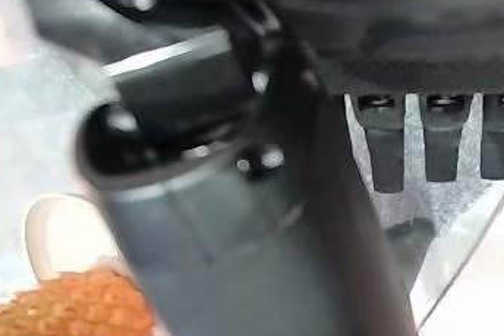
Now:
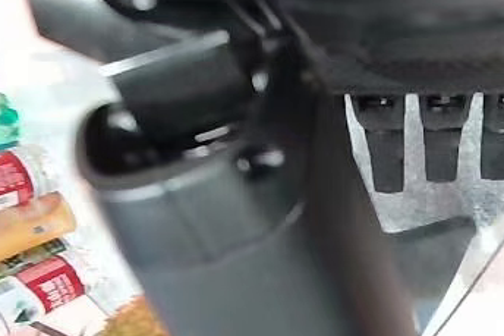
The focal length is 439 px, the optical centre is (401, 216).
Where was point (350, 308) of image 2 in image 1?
on the gripper
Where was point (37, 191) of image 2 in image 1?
out of view
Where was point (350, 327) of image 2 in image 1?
on the gripper
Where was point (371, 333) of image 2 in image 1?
on the gripper
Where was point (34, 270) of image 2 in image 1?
out of view
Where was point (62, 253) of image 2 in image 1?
out of view
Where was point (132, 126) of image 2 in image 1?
on the gripper
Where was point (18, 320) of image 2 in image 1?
out of view
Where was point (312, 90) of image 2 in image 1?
on the gripper
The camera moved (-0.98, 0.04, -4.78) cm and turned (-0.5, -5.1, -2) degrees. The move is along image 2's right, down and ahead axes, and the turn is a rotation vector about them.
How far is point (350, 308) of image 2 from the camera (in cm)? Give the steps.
Match in image 1: it moves with the camera, so can't triangulate
Depth: about 6.0 cm
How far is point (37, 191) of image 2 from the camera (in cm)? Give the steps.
Match in image 1: out of view, so can't triangulate
Depth: about 48.6 cm
